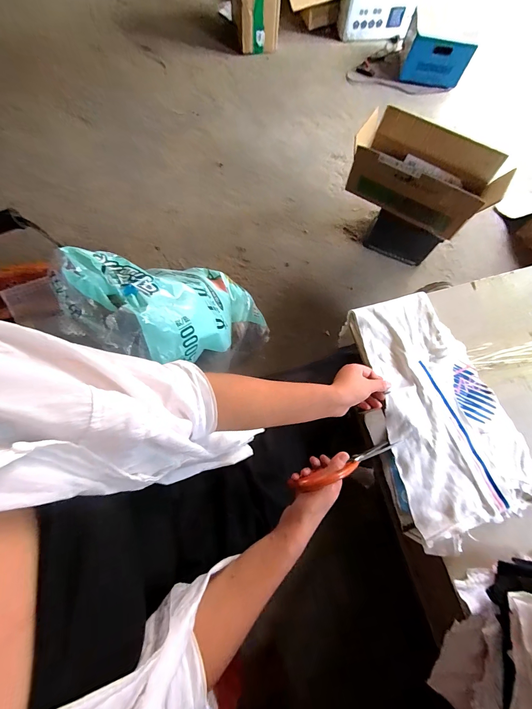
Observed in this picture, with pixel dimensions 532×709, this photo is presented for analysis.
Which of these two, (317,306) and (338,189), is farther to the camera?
(338,189)

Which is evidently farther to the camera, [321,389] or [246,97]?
[246,97]

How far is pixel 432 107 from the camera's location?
4.176ft

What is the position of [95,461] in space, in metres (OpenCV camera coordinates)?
(-0.134, 0.084, 0.231)

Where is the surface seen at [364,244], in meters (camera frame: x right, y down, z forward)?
(0.380, -0.426, 1.131)

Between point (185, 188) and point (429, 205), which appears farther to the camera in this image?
point (185, 188)

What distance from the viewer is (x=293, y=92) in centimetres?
129.4

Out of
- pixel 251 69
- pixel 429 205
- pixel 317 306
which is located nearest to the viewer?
pixel 429 205

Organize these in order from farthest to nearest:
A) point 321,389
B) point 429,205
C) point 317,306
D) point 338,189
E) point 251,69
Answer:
point 251,69, point 338,189, point 317,306, point 429,205, point 321,389

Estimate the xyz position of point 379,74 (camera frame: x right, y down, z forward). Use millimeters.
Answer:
(504, -1248, 1302)

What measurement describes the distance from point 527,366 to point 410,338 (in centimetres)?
21.8

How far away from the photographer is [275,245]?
1.13m

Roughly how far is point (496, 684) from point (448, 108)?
1.80m

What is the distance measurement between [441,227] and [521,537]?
2.650 ft

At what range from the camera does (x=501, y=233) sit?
1.09 meters

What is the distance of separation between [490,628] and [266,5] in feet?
6.50

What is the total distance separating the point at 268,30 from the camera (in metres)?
1.29

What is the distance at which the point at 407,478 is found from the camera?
485 millimetres

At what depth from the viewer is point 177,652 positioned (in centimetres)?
25.3

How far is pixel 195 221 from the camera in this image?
1179 millimetres

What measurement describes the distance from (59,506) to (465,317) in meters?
0.72

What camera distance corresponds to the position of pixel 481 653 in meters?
0.40

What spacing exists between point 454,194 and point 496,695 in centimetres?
98.6
